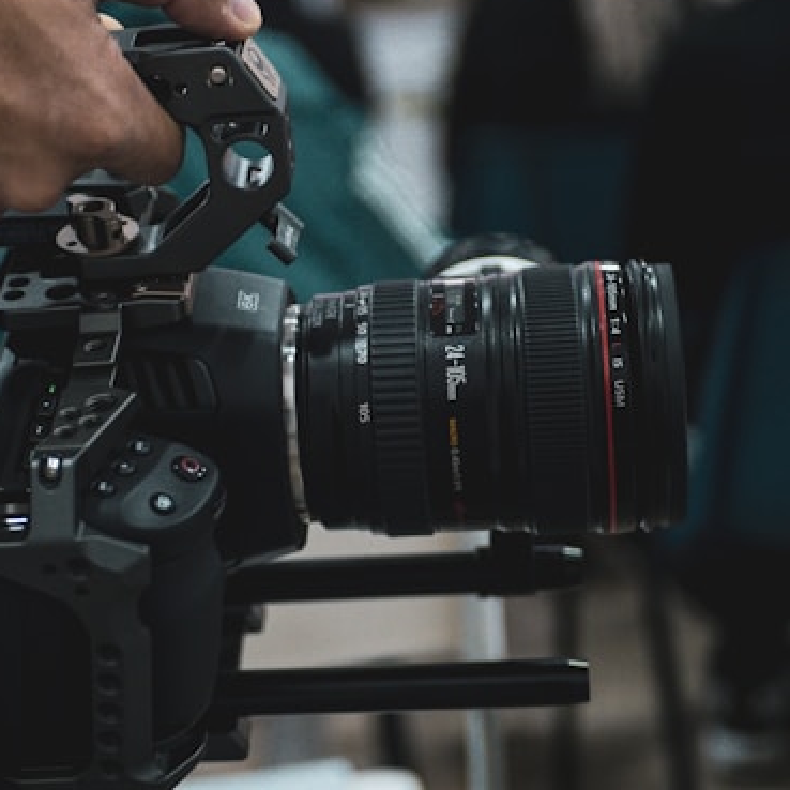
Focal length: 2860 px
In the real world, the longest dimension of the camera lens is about 11.0 centimetres.
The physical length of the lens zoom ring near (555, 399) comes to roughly 7.5 centimetres.
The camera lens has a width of 7.2 centimetres.
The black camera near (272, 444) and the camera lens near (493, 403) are 6.4 centimetres apart.
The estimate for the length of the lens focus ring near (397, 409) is 7.1 centimetres.
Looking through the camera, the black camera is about 81.6 centimetres away.
